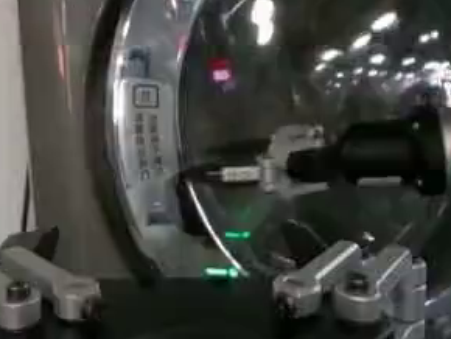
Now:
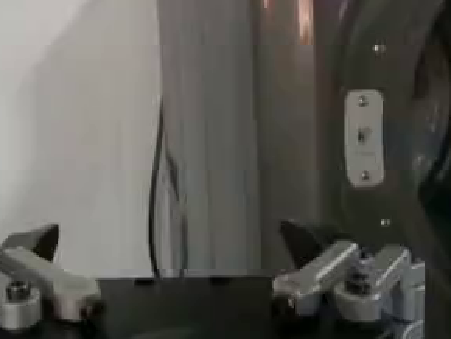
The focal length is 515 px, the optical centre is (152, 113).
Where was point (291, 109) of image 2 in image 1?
[56, 110]
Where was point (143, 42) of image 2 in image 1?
[14, 88]
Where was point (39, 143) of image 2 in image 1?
out of view
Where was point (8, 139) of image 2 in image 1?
out of view
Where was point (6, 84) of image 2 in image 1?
out of view
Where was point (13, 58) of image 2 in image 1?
out of view
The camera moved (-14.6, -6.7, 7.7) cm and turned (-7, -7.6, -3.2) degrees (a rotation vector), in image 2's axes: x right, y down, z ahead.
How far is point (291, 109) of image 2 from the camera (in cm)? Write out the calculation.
Match in image 1: (56, 110)
Lens distortion: small
Corrected for the turn = (56, 110) rotated by (7, 7.6, 3.2) degrees = (127, 44)
Disparity in x = 127 - 291 = -164 px
Pixels from centre = 127 - 152 = -25 px
Depth = (focal length · move right - pixels from centre · move ahead) / disparity = (515 · (-14.6) - (-25) · 7.7) / (-164) = (-7519 - (-192.5)) / (-164) = -7326.5 / (-164) = 44.7 cm
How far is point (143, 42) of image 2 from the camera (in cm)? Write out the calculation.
Match in image 1: (14, 88)
Lens distortion: small
Corrected for the turn = (14, 88) rotated by (7, 7.6, 3.2) degrees = (87, 20)
Disparity in x = 87 - 143 = -56 px
Pixels from centre = 87 - 152 = -65 px
Depth = (focal length · move right - pixels from centre · move ahead) / disparity = (515 · (-14.6) - (-65) · 7.7) / (-56) = (-7519 - (-500.5)) / (-56) = -7018.5 / (-56) = 125.3 cm
